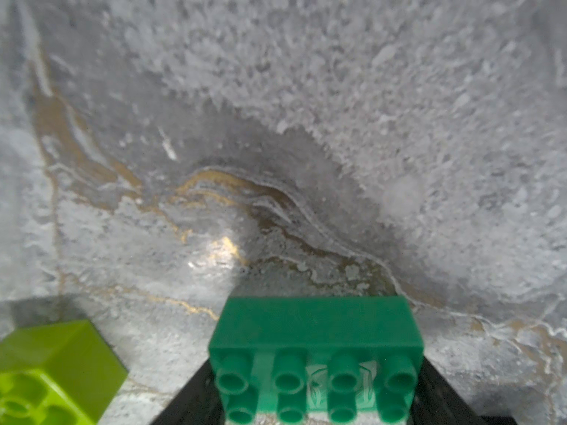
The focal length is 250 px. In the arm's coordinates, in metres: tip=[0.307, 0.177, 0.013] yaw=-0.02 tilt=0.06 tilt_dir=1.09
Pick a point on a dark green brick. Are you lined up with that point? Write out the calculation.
Dark green brick: at (315, 327)
Going straight down, the gripper lands at: (320, 360)
Gap right in the picture ≈ -0.002 m
Gap up in the picture ≈ 0.027 m
Picture right, in the arm's axes = (cos(yaw), sin(yaw)) = (cos(-0.02), sin(-0.02)) = (1.000, -0.020)
Picture up, in the arm's axes = (-sin(yaw), cos(yaw)) = (0.020, 1.000)
Move = gap right * picture right + gap up * picture up = -0.002 * (1.000, -0.020) + 0.027 * (0.020, 1.000) = (-0.001, 0.027) m
Goal = tip + move = (0.307, 0.177) + (-0.001, 0.027) = (0.306, 0.204) m
Distance to move = sqrt((-0.001)^2 + 0.027^2) = 0.027 m
Lined up (within 0.02 m)? 0.027 >= 0.02, so no
